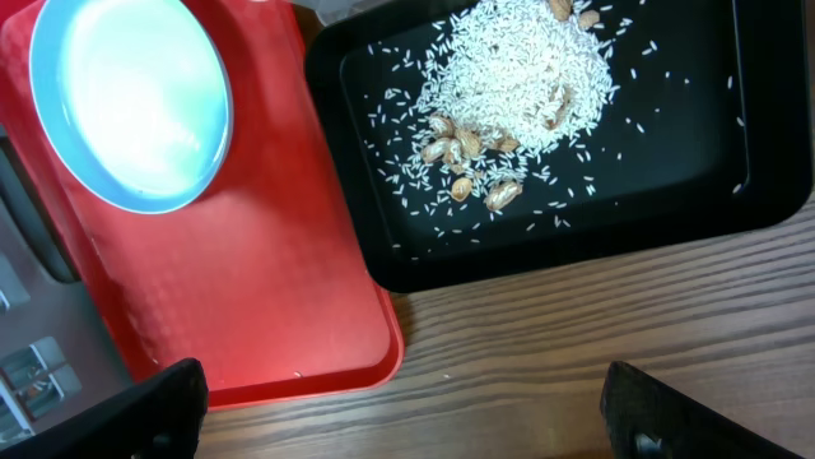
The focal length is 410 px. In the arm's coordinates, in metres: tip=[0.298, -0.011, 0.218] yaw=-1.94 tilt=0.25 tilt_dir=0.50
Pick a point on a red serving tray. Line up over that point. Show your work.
Red serving tray: pixel (231, 284)
Going straight down, the gripper lands at: (462, 197)
Error right in the picture ≈ -0.208 m
Error up in the picture ≈ -0.092 m
Picture right, in the arm's axes = (cos(yaw), sin(yaw)) = (cos(-1.94), sin(-1.94)) = (-0.361, -0.933)
Picture up, in the arm's axes = (-sin(yaw), cos(yaw)) = (0.933, -0.361)
Move = error right · picture right + error up · picture up = -0.208 · (-0.361, -0.933) + (-0.092) · (0.933, -0.361) = (-0.011, 0.227) m
Goal = tip + move = (0.298, -0.011) + (-0.011, 0.227) = (0.287, 0.216) m
Distance to move = √((-0.011)² + 0.227²) = 0.227 m
Lined up to begin with (within 0.02 m)? 0.227 ≥ 0.02, so no
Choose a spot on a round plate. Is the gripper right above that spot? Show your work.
Round plate: pixel (131, 82)
Going straight down, the gripper lands at: (462, 197)
Error right in the picture ≈ -0.275 m
Error up in the picture ≈ 0.084 m
Picture right, in the arm's axes = (cos(yaw), sin(yaw)) = (cos(-1.94), sin(-1.94)) = (-0.361, -0.933)
Picture up, in the arm's axes = (-sin(yaw), cos(yaw)) = (0.933, -0.361)
Move = error right · picture right + error up · picture up = -0.275 · (-0.361, -0.933) + 0.084 · (0.933, -0.361) = (0.178, 0.226) m
Goal = tip + move = (0.298, -0.011) + (0.178, 0.226) = (0.476, 0.215) m
Distance to move = √(0.178² + 0.226²) = 0.288 m
Lined up (within 0.02 m)? 0.288 ≥ 0.02, so no
